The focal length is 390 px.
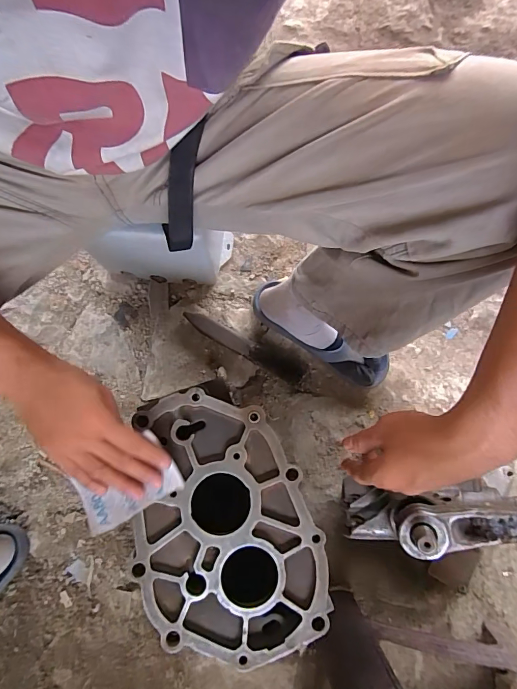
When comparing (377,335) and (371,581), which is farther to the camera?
(371,581)

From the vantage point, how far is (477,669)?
58.5 centimetres

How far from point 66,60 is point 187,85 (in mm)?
76

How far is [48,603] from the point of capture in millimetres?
608

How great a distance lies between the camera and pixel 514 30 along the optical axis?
0.74 metres

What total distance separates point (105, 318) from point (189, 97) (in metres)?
0.47

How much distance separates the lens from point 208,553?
39.3 centimetres

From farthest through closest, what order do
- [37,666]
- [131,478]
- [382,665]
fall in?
[37,666] > [382,665] > [131,478]

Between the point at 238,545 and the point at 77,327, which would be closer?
the point at 238,545

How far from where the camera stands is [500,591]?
612 mm

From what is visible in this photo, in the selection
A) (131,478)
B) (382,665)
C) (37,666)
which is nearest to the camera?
(131,478)

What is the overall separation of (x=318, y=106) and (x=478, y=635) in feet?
2.49

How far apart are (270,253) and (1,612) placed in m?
0.73

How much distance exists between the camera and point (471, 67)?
244 mm

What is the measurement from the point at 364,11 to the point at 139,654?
1190 millimetres

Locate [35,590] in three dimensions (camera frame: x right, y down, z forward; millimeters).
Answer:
(-352, 388, 610)

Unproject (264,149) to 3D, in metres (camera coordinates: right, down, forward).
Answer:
(0.005, -0.162, 0.322)

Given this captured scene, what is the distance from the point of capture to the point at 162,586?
383 millimetres

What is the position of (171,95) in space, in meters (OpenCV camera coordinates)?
(-0.063, -0.180, 0.280)

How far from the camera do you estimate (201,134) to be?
13.49 inches

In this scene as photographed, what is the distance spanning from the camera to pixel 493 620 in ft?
1.98
